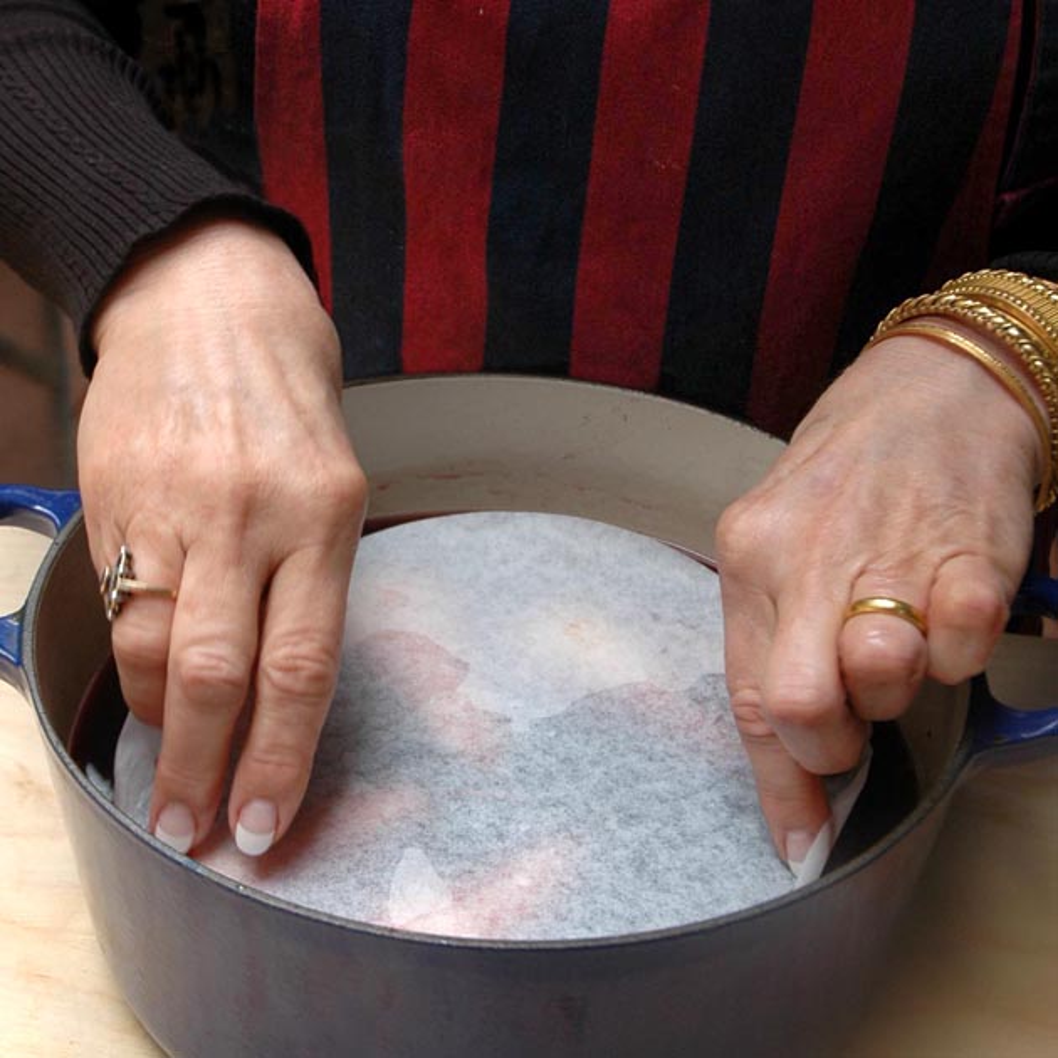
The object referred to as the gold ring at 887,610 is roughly 2.0cm long.
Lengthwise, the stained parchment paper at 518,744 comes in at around 22.6cm.
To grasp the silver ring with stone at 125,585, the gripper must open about 2.0cm.
